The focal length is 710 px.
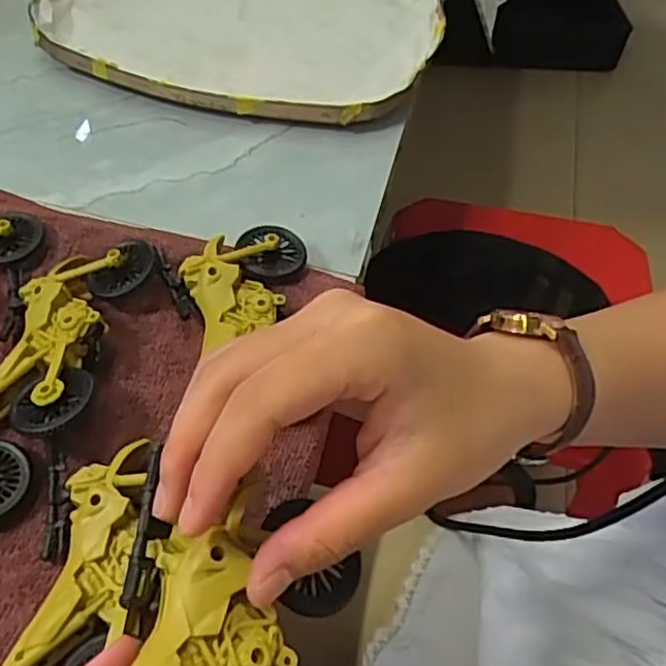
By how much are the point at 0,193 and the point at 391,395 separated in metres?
0.308

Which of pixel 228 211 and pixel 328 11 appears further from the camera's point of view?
pixel 328 11

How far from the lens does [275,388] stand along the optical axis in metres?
0.196

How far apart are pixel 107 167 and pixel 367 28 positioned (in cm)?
23.6

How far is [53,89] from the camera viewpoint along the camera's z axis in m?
0.473

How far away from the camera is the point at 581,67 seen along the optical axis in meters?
2.011

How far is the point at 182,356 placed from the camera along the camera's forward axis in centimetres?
34.5

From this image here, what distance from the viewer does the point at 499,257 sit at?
712mm

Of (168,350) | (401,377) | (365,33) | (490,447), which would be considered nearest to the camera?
(401,377)

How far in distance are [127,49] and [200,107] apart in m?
0.089

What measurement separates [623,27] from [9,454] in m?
2.155

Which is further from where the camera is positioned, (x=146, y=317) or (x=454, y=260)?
(x=454, y=260)

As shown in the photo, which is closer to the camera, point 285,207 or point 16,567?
point 16,567

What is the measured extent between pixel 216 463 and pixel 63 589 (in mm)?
107

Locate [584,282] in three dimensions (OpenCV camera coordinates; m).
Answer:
(0.259, -0.053, 0.751)

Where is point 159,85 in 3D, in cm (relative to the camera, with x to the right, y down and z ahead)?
(-11.4, -16.3, 45.5)

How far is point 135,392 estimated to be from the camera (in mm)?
330

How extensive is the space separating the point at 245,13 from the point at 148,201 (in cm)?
20.7

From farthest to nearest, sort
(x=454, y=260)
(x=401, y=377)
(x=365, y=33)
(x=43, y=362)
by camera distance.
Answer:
1. (x=454, y=260)
2. (x=365, y=33)
3. (x=43, y=362)
4. (x=401, y=377)

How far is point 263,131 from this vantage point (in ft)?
1.525

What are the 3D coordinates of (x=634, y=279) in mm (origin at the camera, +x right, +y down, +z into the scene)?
(369, -67, 900)

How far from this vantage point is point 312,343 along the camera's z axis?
203 mm

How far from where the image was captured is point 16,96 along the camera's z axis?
1.523 ft
